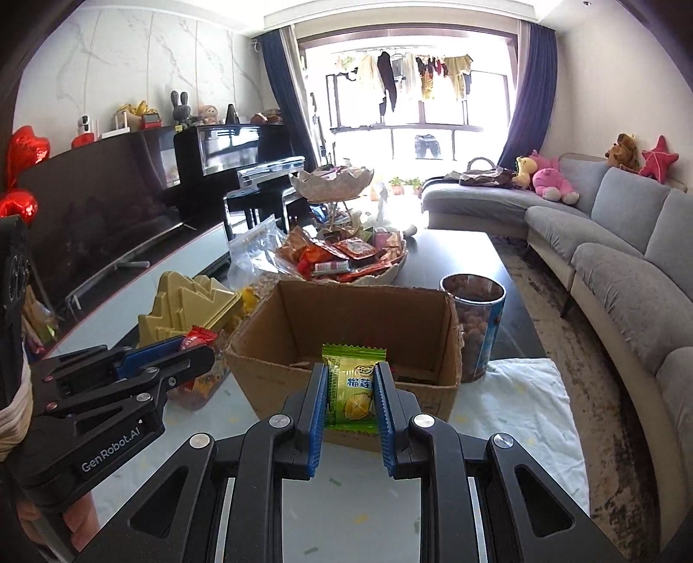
I need to know: is pixel (385, 491) nearer the camera than pixel (482, 159) is? yes
Give me the range from the camera to pixel (264, 212). 2.03m
What is the distance between the camera and pixel (426, 202)? 1.75m
